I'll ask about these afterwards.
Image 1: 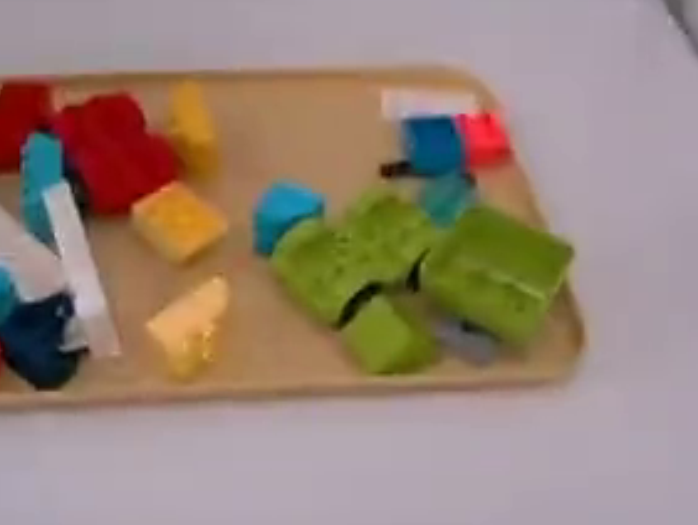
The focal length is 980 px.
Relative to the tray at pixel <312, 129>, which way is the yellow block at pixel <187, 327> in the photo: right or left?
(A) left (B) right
(A) left
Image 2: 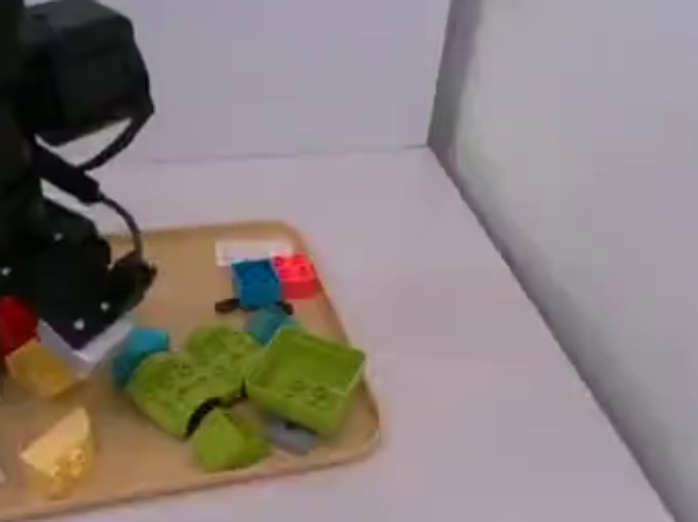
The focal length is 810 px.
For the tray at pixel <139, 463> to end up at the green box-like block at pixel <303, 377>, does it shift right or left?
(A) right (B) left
(A) right
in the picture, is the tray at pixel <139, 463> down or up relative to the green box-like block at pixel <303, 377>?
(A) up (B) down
(B) down
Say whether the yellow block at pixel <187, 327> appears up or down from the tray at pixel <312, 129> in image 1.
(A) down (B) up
(A) down
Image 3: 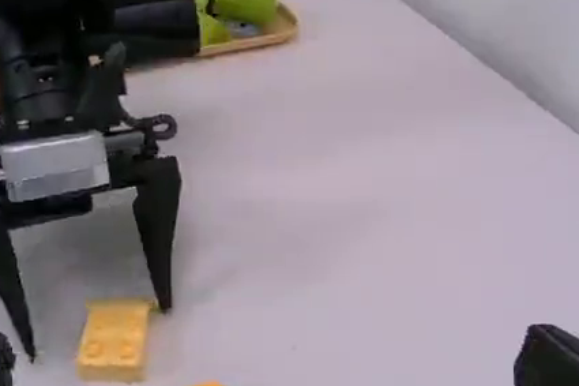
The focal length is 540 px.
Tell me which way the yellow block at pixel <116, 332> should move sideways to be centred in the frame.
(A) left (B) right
(B) right
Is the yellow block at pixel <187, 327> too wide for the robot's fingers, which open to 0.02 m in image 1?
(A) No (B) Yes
(B) Yes
